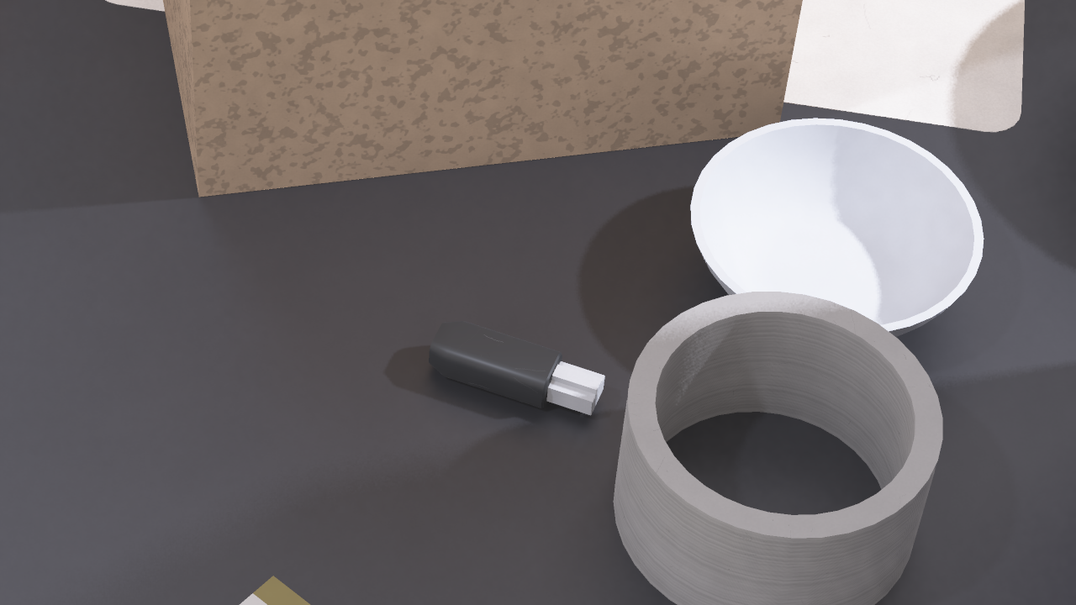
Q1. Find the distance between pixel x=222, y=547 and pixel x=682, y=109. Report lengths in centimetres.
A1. 22.7

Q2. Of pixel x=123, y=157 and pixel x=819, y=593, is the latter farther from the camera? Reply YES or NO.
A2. NO

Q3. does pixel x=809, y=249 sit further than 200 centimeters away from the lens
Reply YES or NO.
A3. NO

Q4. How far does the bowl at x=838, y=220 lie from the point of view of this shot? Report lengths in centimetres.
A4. 88.0

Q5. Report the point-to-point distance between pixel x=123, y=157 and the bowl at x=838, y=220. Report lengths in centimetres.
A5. 24.0

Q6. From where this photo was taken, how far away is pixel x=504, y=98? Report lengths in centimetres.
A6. 87.0

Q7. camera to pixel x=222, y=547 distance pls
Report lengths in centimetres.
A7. 78.1

